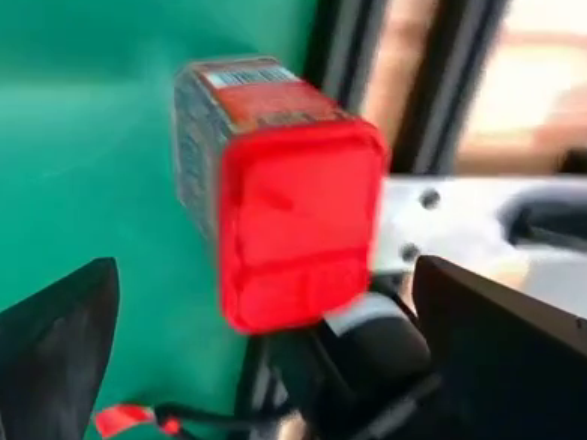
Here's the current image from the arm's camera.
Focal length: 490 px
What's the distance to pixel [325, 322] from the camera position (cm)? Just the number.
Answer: 21.6
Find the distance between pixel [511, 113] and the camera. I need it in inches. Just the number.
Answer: 9.9
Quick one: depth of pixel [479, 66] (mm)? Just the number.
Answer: 218
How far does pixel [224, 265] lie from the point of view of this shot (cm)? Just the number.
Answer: 13.9
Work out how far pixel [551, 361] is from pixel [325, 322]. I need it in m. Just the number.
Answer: 0.145
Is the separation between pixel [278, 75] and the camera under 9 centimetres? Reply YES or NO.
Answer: NO.
